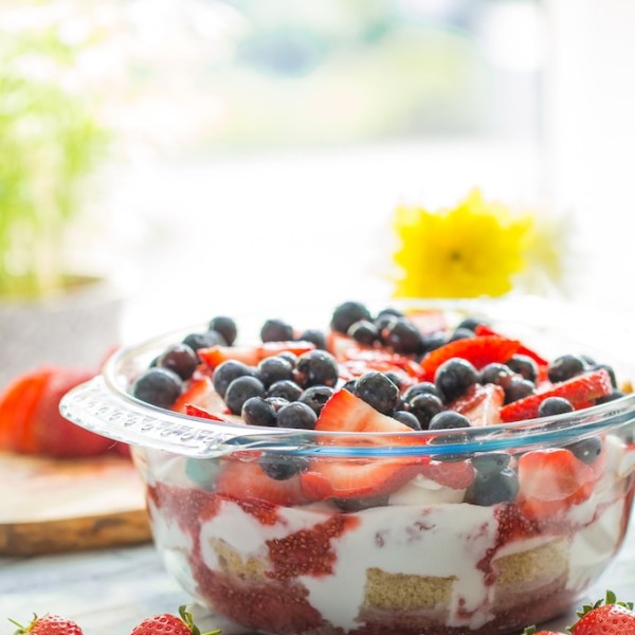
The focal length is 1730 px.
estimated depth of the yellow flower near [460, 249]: 73.2 cm.
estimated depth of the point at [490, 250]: 73.0 cm.
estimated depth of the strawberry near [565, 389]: 56.9 cm.
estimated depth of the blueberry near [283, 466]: 52.1 cm.
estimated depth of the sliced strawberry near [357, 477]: 51.4 cm.
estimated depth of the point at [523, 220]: 73.3 cm.
